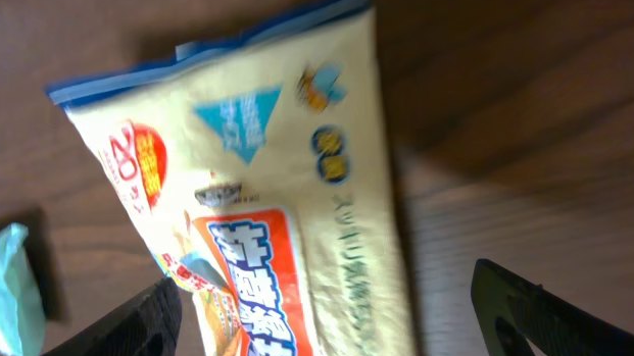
the spot at pixel (35, 79) vs the spot at pixel (581, 31) farther - The spot at pixel (35, 79)
the spot at pixel (12, 132) vs the spot at pixel (261, 252) farther - The spot at pixel (12, 132)
the spot at pixel (230, 138) vs the spot at pixel (12, 304) farther - The spot at pixel (12, 304)
